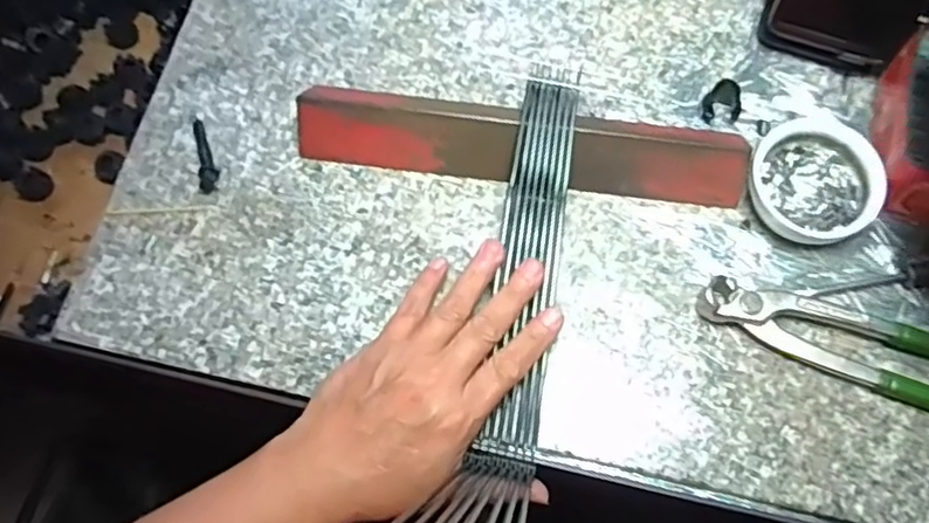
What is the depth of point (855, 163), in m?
0.388
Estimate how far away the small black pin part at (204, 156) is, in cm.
40.8
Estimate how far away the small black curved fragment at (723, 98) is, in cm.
41.7
